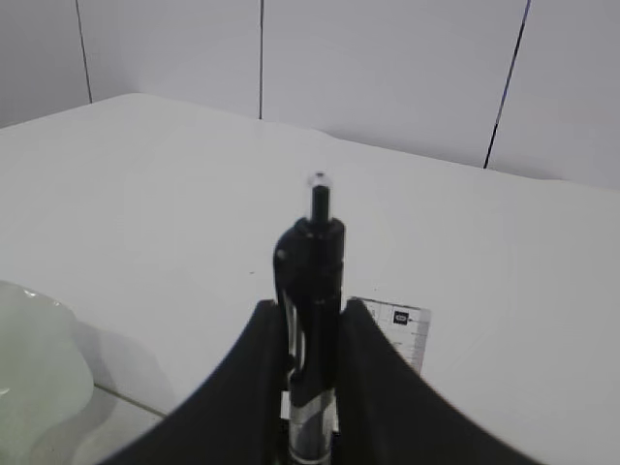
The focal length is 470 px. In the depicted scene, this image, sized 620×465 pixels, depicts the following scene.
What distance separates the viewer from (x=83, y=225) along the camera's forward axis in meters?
0.506

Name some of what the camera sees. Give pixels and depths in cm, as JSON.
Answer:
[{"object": "black pen", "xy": [312, 292], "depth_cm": 10.6}]

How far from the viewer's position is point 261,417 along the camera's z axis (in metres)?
0.071

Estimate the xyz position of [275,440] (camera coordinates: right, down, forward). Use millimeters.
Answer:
(-7, 44, 93)

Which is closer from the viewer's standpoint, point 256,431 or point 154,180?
point 256,431

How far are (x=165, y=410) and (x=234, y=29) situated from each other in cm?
67.4

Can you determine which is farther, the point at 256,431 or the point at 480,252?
the point at 480,252

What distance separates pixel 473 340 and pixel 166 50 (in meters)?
0.772

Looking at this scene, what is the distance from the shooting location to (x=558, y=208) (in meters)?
0.609

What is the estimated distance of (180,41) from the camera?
87.7 centimetres

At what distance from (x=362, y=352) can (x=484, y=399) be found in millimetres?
286

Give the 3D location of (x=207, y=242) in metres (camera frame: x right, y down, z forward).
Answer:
(-0.107, 0.030, 0.491)

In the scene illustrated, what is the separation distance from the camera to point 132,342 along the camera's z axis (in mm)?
361

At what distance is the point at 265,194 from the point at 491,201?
11.42 inches

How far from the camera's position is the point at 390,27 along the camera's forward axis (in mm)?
702

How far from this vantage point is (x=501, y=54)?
0.653 m

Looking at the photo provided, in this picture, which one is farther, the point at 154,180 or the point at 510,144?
the point at 510,144

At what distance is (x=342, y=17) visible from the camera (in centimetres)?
72.8
